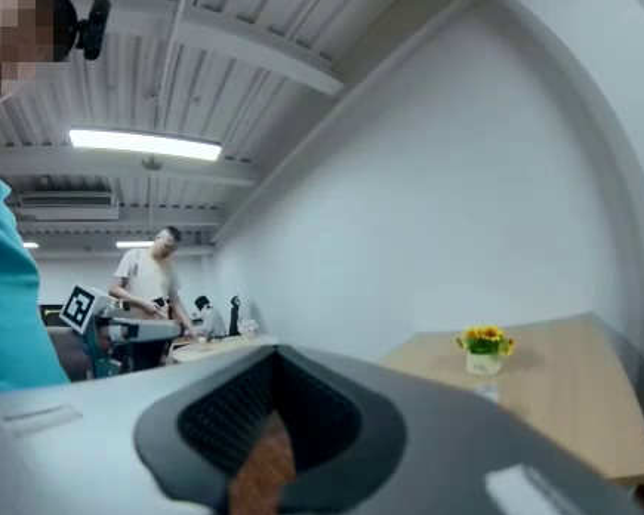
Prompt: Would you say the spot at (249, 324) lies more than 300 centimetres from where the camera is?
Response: No.

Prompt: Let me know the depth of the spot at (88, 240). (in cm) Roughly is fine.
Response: 297

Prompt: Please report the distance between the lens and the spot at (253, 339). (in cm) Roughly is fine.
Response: 185

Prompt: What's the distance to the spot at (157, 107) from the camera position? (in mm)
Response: 1053

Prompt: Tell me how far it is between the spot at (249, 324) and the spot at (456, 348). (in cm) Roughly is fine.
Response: 162

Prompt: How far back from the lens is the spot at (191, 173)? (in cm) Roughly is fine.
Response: 207

